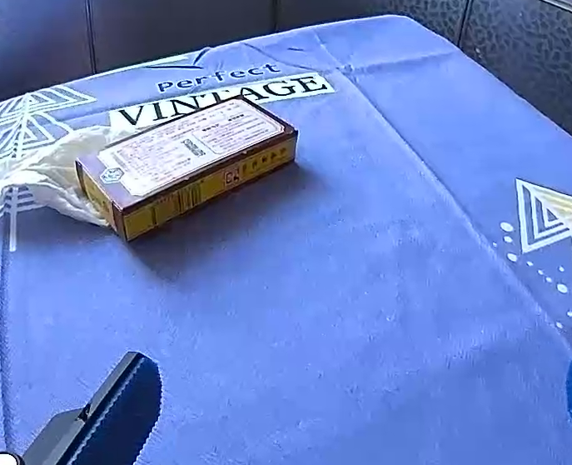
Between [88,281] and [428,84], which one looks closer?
[88,281]

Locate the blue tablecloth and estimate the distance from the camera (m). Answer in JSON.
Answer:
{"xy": [359, 340], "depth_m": 0.226}

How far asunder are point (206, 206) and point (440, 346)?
0.147m

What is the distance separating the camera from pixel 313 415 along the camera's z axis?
0.201 meters

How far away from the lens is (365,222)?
28.0 cm

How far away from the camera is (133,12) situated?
2.282 ft

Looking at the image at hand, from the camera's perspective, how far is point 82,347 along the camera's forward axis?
218 mm

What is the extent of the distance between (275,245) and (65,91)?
0.812ft

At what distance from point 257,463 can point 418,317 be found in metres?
0.103

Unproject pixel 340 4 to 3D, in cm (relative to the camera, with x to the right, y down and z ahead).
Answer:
(8.3, -37.9, 79.1)

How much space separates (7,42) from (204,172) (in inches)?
19.55

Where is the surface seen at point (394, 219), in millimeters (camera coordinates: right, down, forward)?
(60, -7, 282)

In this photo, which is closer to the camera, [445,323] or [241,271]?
[445,323]

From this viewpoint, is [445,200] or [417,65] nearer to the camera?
[445,200]

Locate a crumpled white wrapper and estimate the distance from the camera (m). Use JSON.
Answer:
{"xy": [42, 182], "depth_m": 0.264}

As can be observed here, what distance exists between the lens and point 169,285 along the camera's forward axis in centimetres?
24.7

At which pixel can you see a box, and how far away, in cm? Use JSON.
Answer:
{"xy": [192, 165], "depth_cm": 27.0}

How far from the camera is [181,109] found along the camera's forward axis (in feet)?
1.182

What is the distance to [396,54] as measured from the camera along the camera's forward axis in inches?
16.87

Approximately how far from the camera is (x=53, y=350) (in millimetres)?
216
